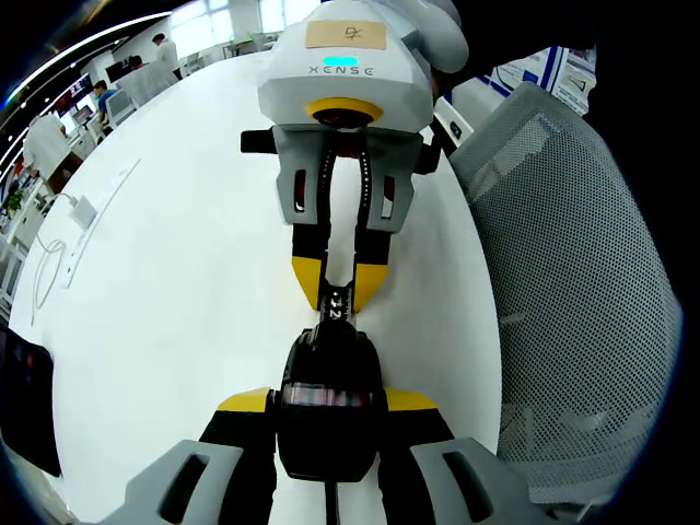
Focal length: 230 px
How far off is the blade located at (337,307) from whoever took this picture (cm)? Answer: 17.4 cm.
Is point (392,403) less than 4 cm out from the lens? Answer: No.
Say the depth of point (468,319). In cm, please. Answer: 18.3 cm.
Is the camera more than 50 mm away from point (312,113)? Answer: Yes.
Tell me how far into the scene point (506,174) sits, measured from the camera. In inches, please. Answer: 8.6 in.
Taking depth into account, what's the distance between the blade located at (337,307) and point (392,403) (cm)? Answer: 9.7 cm.
